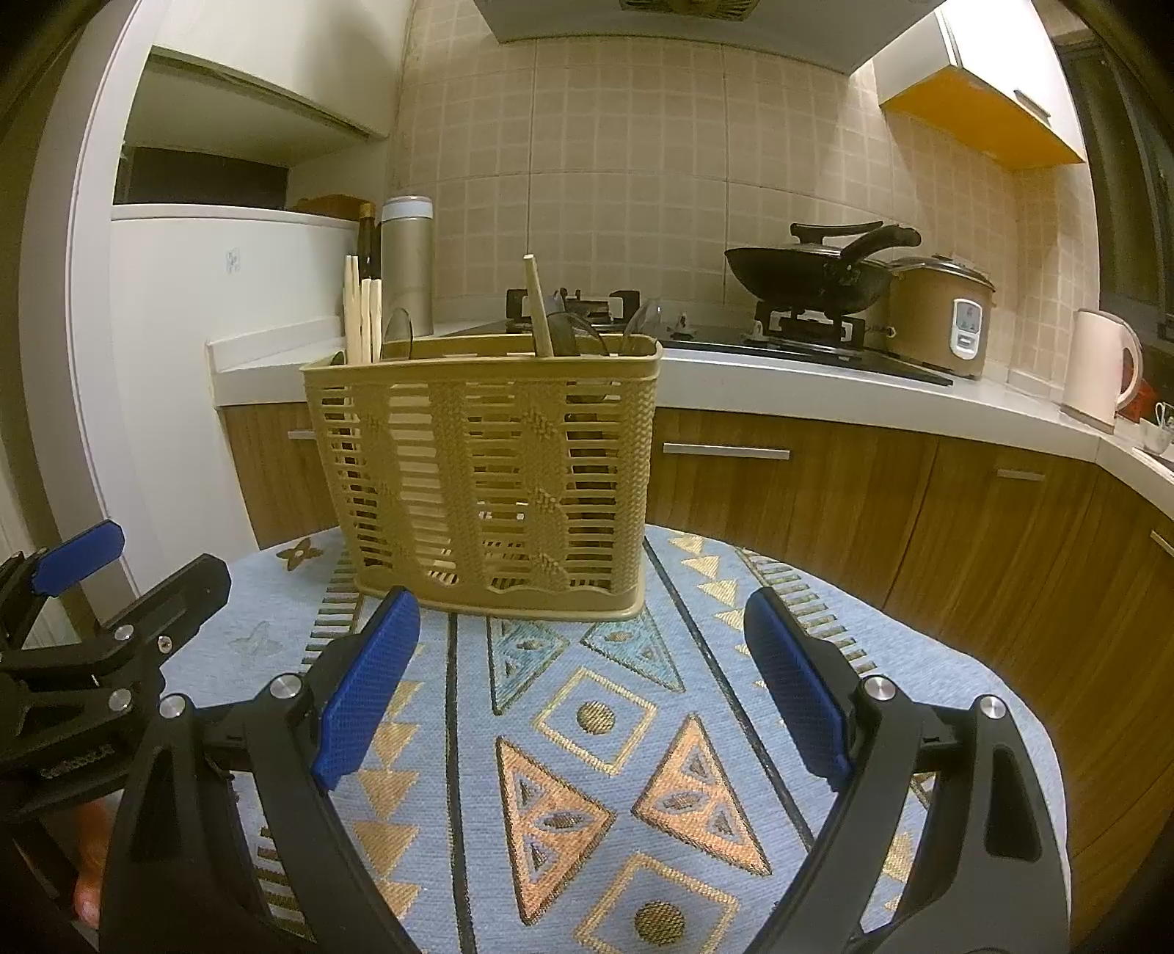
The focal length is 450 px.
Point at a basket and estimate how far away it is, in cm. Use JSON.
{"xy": [486, 472], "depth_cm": 21.2}
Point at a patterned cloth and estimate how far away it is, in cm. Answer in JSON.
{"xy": [556, 787], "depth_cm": 15.3}
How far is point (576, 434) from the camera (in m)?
0.201
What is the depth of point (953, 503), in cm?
47.6
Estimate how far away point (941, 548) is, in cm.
50.8
